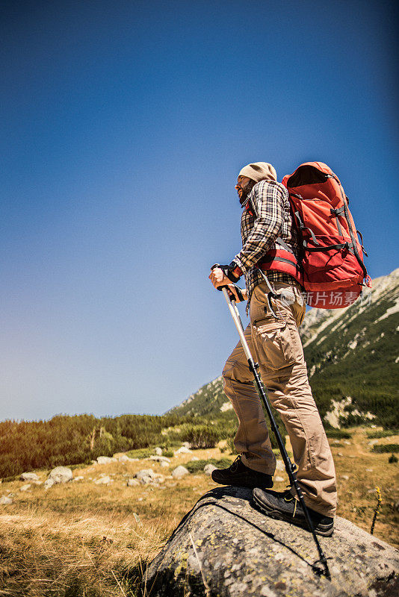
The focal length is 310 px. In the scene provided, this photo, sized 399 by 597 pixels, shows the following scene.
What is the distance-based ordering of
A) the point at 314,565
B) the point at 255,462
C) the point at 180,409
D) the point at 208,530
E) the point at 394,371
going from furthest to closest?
the point at 180,409, the point at 394,371, the point at 255,462, the point at 208,530, the point at 314,565

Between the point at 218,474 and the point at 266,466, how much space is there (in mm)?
546

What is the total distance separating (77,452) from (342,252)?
8579 mm

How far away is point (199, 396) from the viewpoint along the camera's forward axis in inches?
2815

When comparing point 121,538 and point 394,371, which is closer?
point 121,538

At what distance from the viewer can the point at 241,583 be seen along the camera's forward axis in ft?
6.23

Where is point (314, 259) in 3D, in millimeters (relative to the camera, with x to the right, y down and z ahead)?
(1024, -348, 2709)

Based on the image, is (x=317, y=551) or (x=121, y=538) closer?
(x=317, y=551)

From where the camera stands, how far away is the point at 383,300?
5547cm

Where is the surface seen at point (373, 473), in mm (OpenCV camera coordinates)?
(3518, 3548, 6184)

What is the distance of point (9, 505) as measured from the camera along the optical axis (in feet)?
16.4

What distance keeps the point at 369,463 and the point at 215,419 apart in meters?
10.0

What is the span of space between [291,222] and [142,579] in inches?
128

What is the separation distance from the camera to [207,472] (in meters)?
6.87

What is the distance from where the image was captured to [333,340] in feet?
174

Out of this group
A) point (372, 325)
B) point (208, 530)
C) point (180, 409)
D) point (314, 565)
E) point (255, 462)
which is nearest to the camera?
point (314, 565)

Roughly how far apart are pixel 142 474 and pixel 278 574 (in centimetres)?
548

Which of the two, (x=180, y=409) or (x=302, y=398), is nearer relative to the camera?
(x=302, y=398)

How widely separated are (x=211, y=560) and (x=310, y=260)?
2.42 metres

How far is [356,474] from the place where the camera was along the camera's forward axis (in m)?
6.14

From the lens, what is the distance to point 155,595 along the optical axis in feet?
7.08

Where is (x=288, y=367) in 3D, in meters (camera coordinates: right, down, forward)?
(0.73, 0.57, 2.51)

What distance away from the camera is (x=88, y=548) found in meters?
2.66
